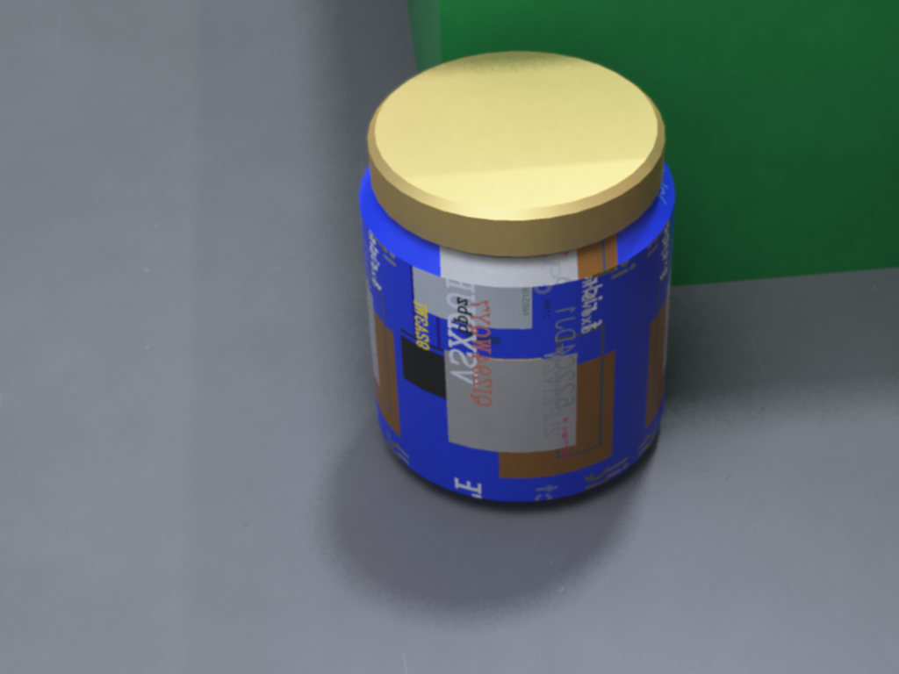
* **the jar seen at (518,273) depth value:** 448 mm.
* **the point at (354,231) depth (from camera):** 602 mm.
* **the point at (543,329) z-depth:** 457 mm.
